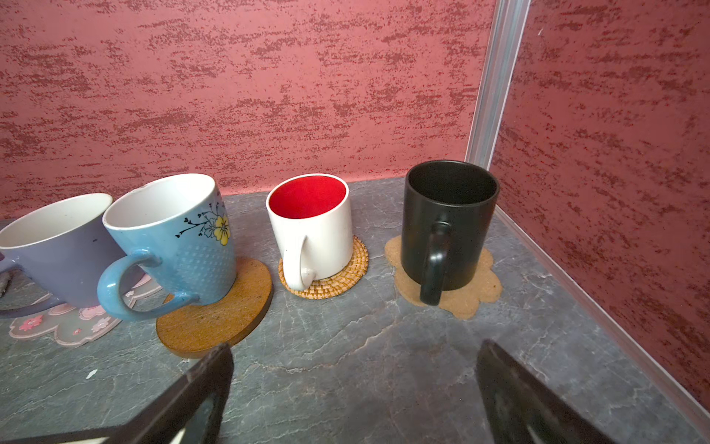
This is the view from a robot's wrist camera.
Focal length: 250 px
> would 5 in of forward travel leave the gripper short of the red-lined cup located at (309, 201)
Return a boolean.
True
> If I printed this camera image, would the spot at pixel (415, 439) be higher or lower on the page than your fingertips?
Lower
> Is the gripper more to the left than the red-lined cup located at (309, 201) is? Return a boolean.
False
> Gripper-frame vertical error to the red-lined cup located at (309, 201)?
Down 1.1 in
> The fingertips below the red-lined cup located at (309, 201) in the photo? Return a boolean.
True
